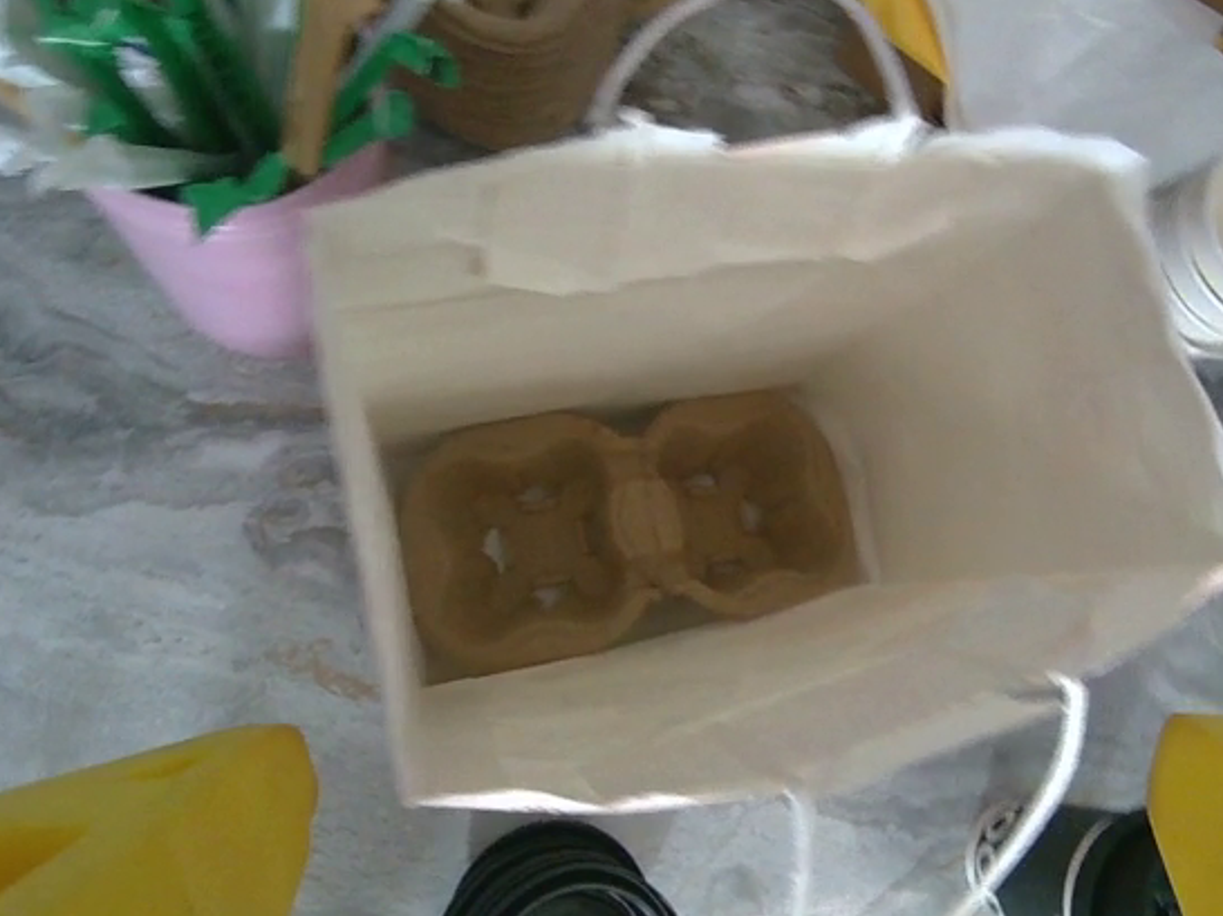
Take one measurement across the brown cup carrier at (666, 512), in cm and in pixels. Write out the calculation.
Actual size ~ 19.8 cm
Edges: (406, 566), (839, 477)
Size in the image = sqrt((839 - 406)**2 + (566 - 477)**2) = 442 px
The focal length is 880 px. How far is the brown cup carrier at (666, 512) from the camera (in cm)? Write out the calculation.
Distance from the camera = focal length * actual size / size in the image = 880 * 19.8 / 442 = 39.4 cm
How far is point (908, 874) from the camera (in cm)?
45.3
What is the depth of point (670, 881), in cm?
41.9
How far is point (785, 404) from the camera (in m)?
0.418
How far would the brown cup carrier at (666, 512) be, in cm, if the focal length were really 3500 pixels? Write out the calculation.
Distance from the camera = focal length * actual size / size in the image = 3500 * 19.8 / 442 = 156.8 cm
